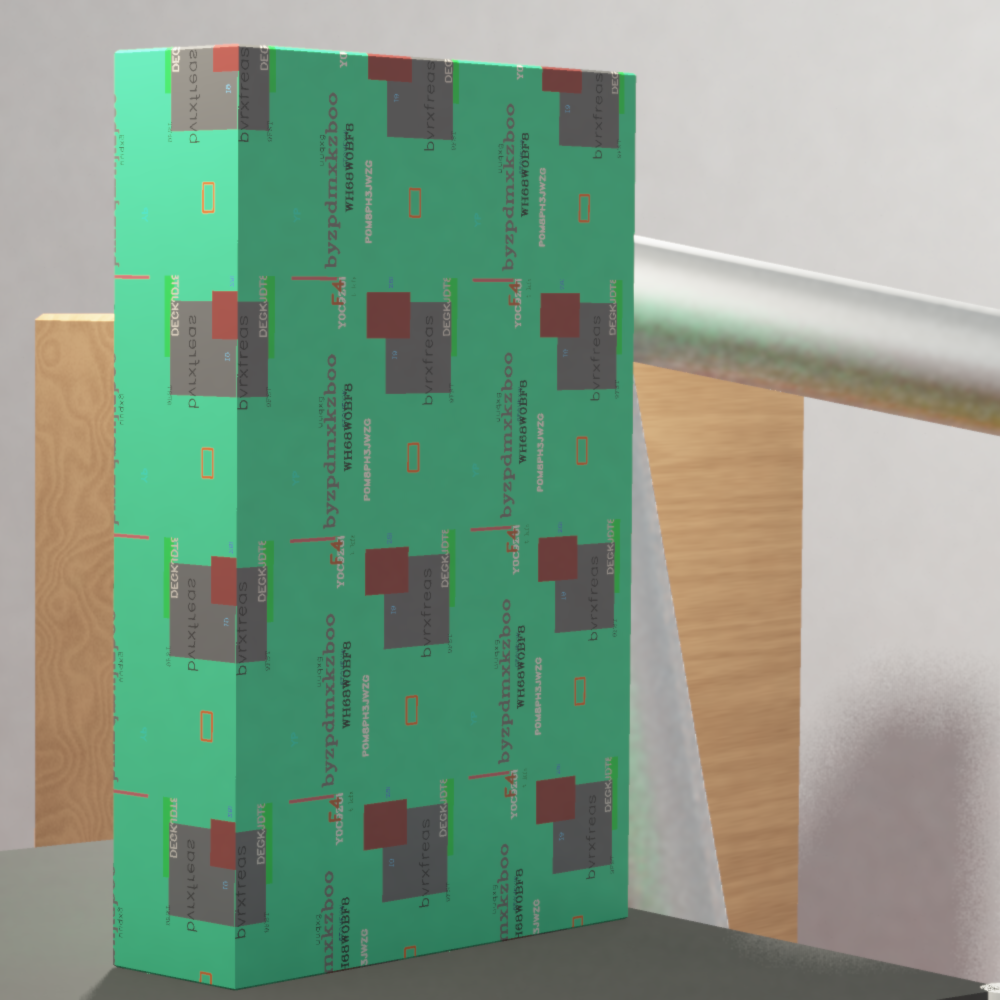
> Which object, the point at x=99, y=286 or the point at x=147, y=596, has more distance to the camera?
point at x=99, y=286
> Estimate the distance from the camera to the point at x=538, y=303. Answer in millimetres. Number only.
1235
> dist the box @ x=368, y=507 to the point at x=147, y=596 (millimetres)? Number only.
77
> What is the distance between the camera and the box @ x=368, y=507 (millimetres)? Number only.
1180
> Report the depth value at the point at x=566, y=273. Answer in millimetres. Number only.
1245
